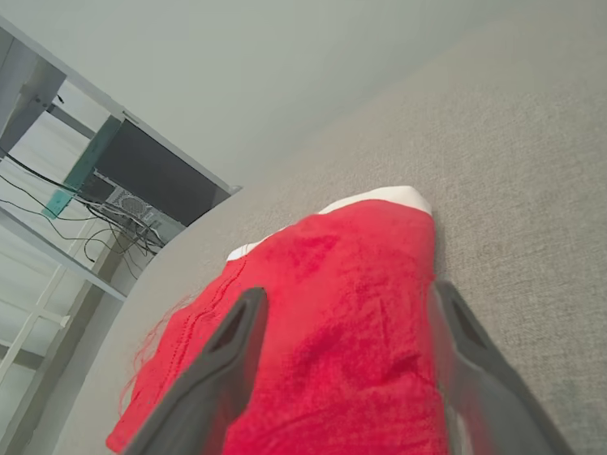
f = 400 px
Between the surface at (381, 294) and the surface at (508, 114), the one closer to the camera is the surface at (381, 294).
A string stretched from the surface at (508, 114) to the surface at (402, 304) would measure 14.6 cm.
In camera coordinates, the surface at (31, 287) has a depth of 189.9 cm.
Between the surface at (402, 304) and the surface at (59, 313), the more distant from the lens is the surface at (59, 313).
